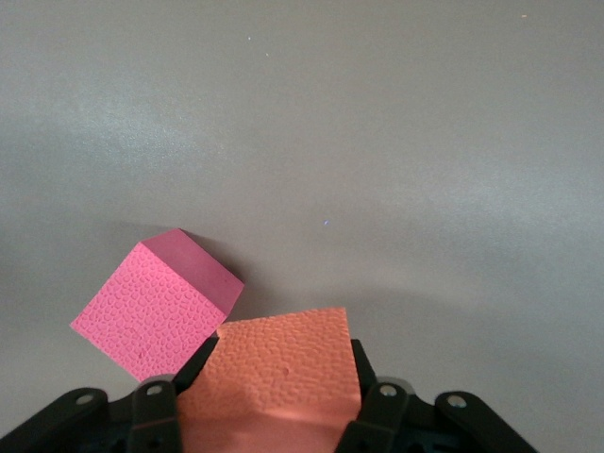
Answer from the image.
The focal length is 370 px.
Estimate the camera's range to the spot at (479, 432). Roughly is fine. 85 mm
Estimate the camera's range to the spot at (509, 376). Roughly is fine. 260 mm
Estimate the camera's range to the spot at (379, 185). Roughly is fine. 243 mm
Estimate the camera's range to the spot at (291, 196). Roughly is fine. 243 mm
Estimate the camera's range to the spot at (537, 436). Roughly is fine. 266 mm
Estimate the camera's range to the spot at (130, 59). Roughly is fine. 232 mm
Give me the depth of the spot at (304, 205). Roughly is fine. 244 mm
Measure the spot at (379, 185) to the spot at (130, 59), straight line. Roughly is fine. 180 mm
